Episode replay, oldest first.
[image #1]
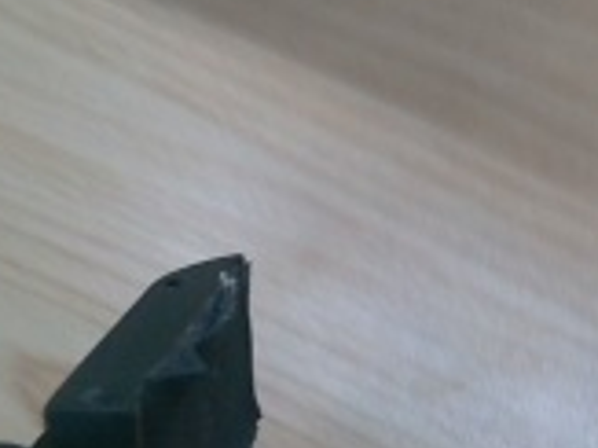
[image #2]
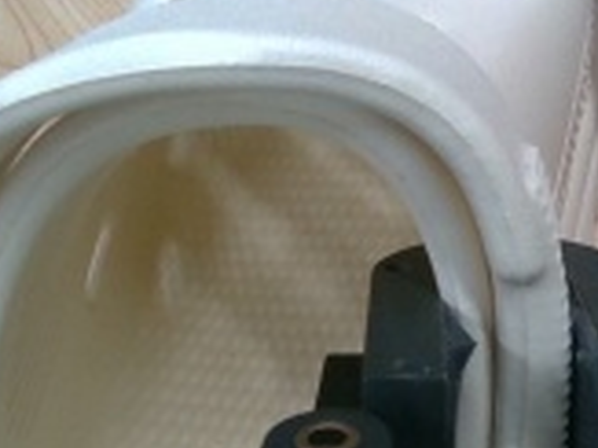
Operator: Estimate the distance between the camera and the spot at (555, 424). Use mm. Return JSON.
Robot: {"estimate_mm": 81}
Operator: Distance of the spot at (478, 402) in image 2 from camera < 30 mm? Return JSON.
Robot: {"estimate": false}
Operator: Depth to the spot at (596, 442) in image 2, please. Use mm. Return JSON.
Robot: {"estimate_mm": 74}
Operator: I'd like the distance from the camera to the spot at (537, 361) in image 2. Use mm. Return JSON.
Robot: {"estimate_mm": 80}
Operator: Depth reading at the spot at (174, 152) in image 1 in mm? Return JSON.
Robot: {"estimate_mm": 152}
